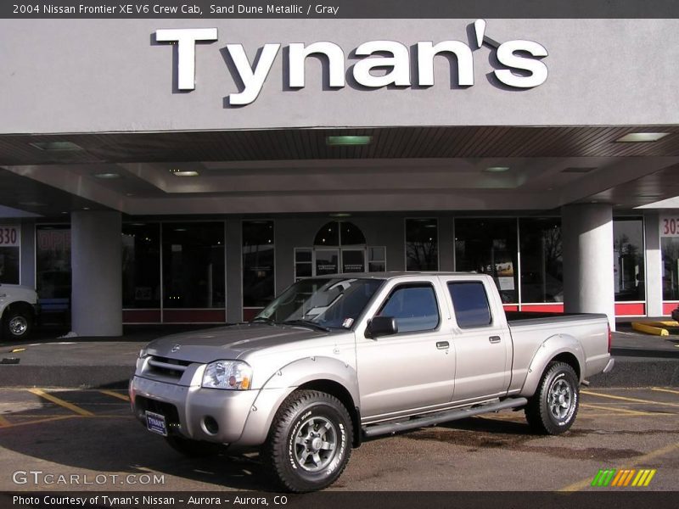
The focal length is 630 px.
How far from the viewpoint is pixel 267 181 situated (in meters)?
17.0

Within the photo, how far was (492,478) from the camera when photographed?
18.7ft

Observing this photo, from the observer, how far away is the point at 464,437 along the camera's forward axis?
726 centimetres

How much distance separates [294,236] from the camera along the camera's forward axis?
68.2 feet

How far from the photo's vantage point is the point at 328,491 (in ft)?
17.3

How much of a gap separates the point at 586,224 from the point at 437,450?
442 inches

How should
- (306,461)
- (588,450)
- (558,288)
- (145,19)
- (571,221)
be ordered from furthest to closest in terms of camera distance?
(558,288)
(571,221)
(145,19)
(588,450)
(306,461)

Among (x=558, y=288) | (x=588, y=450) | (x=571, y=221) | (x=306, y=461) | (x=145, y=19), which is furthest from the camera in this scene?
(x=558, y=288)

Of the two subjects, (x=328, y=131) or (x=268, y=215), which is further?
(x=268, y=215)

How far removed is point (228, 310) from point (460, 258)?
7898 millimetres

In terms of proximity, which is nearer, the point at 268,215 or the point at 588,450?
the point at 588,450

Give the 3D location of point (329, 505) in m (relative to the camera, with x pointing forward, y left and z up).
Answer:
(4.96, 0.08, -1.98)

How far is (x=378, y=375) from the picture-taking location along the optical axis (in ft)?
18.8

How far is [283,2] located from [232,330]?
5511mm

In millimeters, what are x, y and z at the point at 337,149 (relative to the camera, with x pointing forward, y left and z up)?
(10359, 35, 1729)

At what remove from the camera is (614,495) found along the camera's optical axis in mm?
5270

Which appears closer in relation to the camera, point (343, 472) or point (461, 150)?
point (343, 472)

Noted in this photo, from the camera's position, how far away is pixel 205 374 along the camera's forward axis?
16.8 ft

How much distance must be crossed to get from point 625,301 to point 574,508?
59.6 ft

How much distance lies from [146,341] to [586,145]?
11.0m

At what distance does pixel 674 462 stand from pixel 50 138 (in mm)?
8973

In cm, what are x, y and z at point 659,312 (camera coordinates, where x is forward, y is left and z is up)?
(2136, -1090, -198)

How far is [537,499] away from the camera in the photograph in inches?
203
